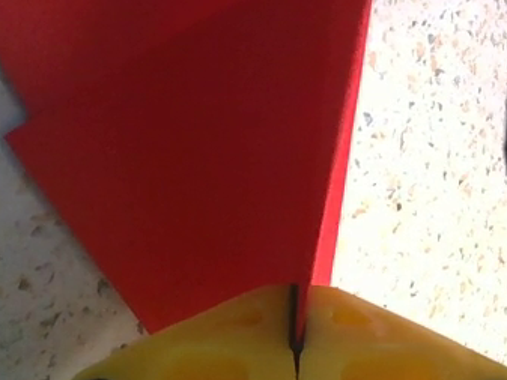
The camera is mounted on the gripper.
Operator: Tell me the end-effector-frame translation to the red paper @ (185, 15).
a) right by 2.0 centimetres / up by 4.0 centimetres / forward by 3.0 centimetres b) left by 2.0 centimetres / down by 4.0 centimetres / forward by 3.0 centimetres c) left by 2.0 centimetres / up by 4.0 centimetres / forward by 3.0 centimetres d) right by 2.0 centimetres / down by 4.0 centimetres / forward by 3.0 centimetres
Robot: c) left by 2.0 centimetres / up by 4.0 centimetres / forward by 3.0 centimetres
